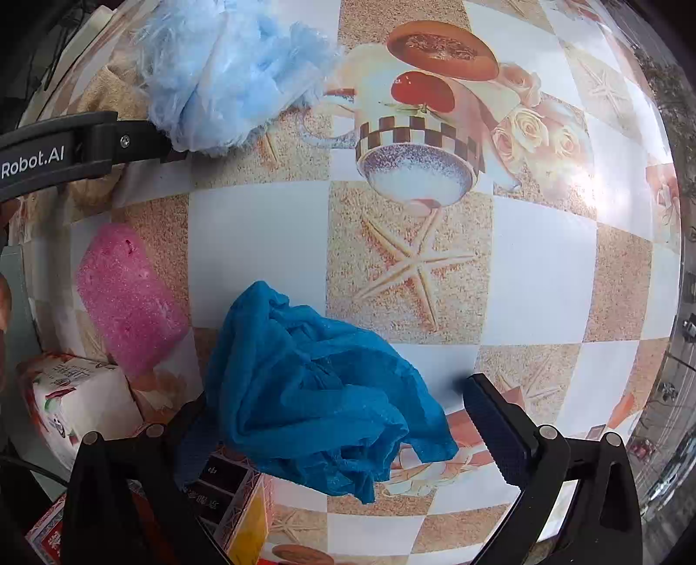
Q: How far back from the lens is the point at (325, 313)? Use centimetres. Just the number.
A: 10.8
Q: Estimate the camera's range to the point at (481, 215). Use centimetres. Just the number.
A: 9.5
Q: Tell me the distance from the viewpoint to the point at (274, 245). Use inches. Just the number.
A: 4.1
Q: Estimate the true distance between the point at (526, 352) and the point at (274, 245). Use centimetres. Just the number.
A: 12.2
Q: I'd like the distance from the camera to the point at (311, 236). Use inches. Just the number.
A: 4.0
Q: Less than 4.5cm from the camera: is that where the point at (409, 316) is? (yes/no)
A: no
